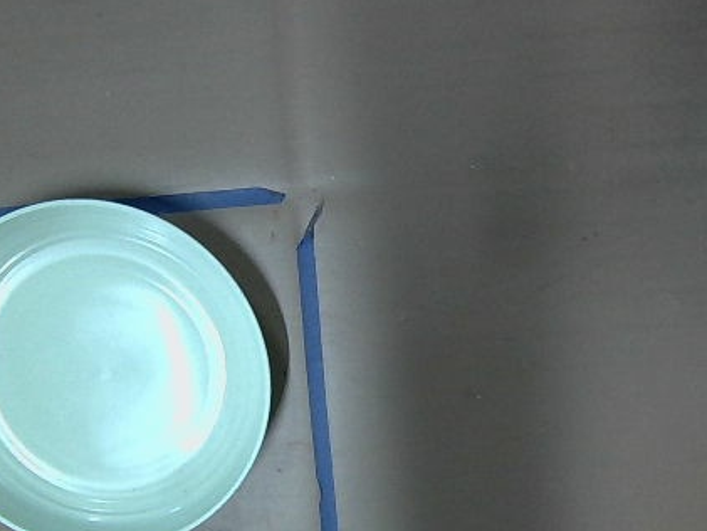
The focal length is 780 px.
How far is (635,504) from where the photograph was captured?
17.43 inches

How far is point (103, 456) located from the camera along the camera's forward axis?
1.470 ft

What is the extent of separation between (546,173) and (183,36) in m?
0.208

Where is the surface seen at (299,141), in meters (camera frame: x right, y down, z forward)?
(-0.029, -0.067, 0.429)

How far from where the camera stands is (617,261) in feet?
1.409

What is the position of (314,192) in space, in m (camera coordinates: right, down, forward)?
(-0.021, -0.040, 0.432)

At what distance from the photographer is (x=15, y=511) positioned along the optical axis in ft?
1.440

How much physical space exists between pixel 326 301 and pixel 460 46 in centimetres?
15.5

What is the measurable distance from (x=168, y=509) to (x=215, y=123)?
22.0cm

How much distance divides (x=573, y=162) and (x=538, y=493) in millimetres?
190

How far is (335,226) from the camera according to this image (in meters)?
0.433

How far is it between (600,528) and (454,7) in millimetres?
304

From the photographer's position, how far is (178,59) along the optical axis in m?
0.428

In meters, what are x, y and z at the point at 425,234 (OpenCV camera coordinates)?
(0.040, -0.017, 0.432)

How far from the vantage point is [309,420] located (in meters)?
0.445

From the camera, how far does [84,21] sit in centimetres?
42.7

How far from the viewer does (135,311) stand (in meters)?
0.439

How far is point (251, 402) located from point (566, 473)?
0.611ft
